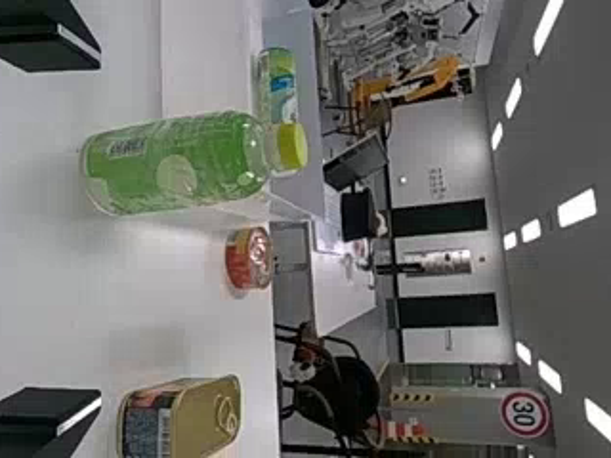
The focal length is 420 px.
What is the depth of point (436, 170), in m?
8.666
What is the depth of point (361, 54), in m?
5.114
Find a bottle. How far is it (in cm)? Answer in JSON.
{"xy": [180, 163], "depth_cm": 26.3}
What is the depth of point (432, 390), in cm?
755.4
